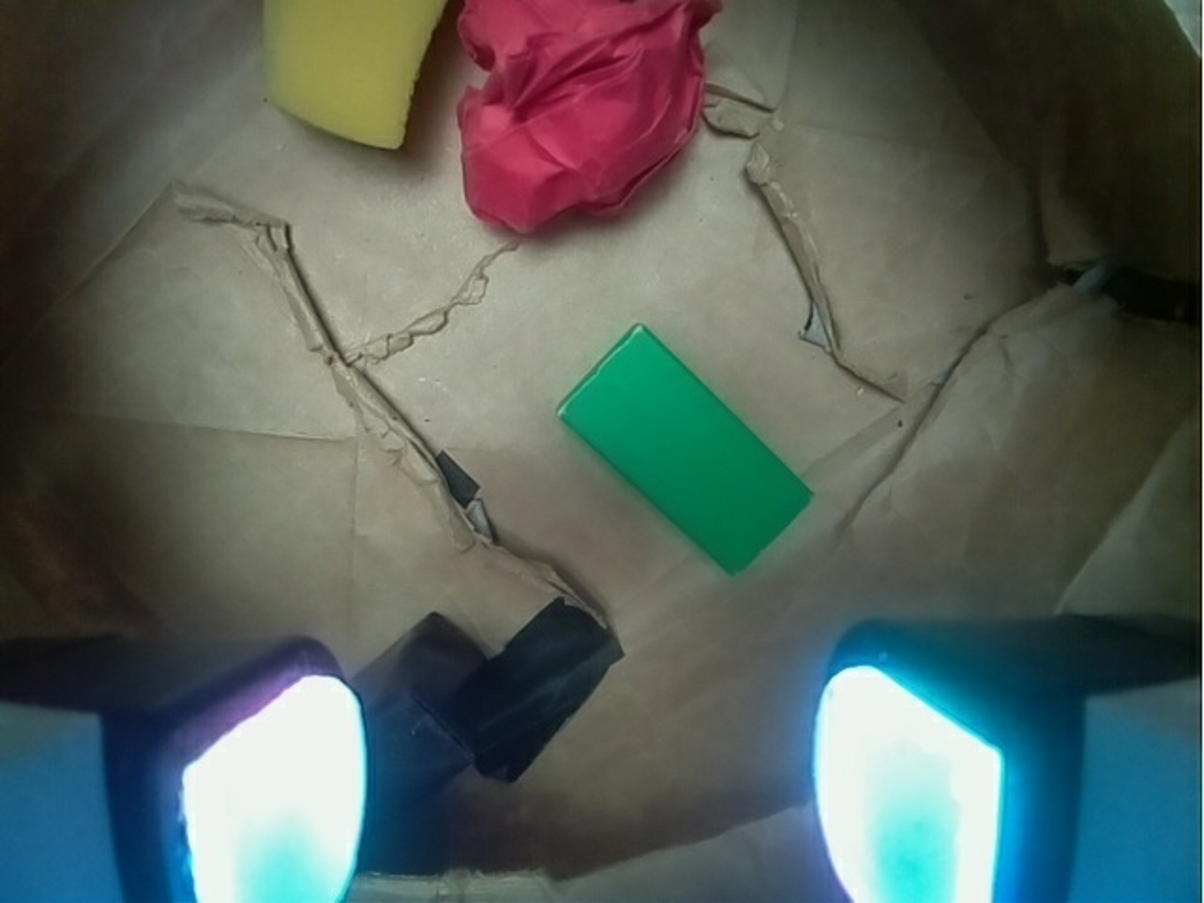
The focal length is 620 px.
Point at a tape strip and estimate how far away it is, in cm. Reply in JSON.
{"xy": [550, 674], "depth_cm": 16.7}
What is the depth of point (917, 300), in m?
0.152
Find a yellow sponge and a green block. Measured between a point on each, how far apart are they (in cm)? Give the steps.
Yellow sponge: pixel (358, 57), depth ≈ 11.5 cm
Green block: pixel (685, 448), depth ≈ 14.8 cm
Difference in the image plane ≈ 10.2 cm
Depth difference = 14.8 − 11.5 = 3.3 cm
Distance = √(difference in the image plane² + depth difference²) = √(10.2² + 3.3²) = 10.7 cm
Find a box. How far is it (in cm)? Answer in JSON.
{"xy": [416, 702], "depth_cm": 12.9}
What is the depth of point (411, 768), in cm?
13.0
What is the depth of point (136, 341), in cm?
15.0
